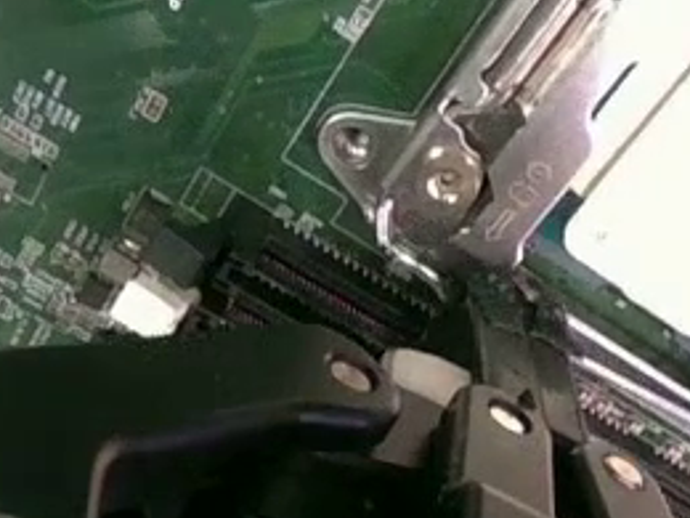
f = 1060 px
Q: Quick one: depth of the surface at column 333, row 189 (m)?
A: I'd estimate 0.151 m.
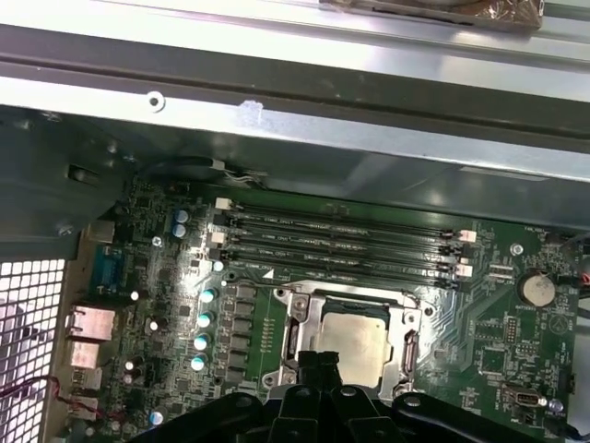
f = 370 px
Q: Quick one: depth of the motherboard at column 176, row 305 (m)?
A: I'd estimate 0.230 m.
